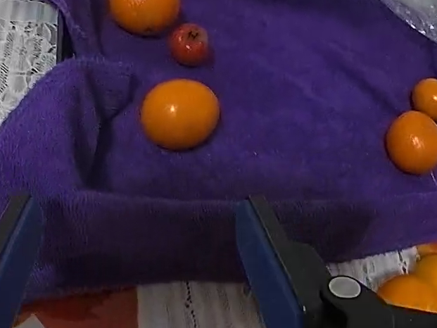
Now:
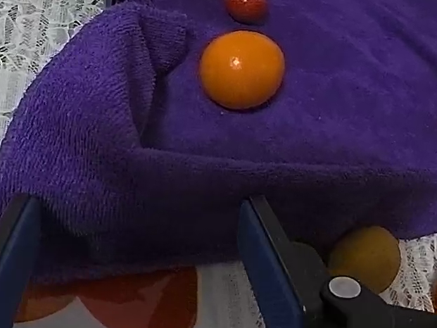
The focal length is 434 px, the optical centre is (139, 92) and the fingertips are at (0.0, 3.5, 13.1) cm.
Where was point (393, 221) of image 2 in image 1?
[327, 245]
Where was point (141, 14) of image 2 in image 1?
[88, 67]
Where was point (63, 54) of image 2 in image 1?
[18, 109]
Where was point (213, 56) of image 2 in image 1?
[153, 103]
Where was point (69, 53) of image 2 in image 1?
[23, 109]
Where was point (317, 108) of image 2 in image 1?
[254, 145]
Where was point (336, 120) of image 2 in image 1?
[272, 155]
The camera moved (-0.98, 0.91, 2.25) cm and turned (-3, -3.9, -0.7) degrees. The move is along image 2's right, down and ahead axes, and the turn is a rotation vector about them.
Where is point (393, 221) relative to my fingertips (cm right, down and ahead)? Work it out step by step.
Match in image 1: (327, 245)
Lens distortion: too large to triangulate
Depth by eye ≈ 14.1 cm
Right of the camera ≈ 9.8 cm
Down from the camera ≈ 4.9 cm
Offset = (right, down, depth) - fingertips = (9.8, 4.9, 14.1) - (0.0, 3.5, 13.1) = (9.8, 1.4, 1.0) cm
Would the fingertips close on that exact spot? no
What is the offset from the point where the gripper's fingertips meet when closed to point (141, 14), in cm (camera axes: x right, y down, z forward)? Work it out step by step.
Match in image 1: (88, 67)
Lens distortion: small
Without the rotation = (88, 67) rotated by (3, 3.9, 0.7) degrees = (118, 44)
Disparity in y = 44 - 14 = 30 px
Pixels from centre = 44 - 92 = -48 px
Depth = (focal length · move down - pixels from centre · move ahead) / disparity = (434 · 0.91 - (-48) · 2.25) / 30 = (394.94 - (-108)) / 30 = 502.94 / 30 = 16.8 cm
Right of the camera = (x - centre x) · depth / focal length = (141 - 139) · 16.8 / 434 = 0.1 cm
Down from the camera = (y - centre y) · depth / focal length = (14 - 92) · 16.8 / 434 = -3.0 cm
Offset = (right, down, depth) - fingertips = (0.1, -3.0, 16.8) - (0.0, 3.5, 13.1) = (0.1, -6.5, 3.7) cm
Would the fingertips close on that exact spot? no
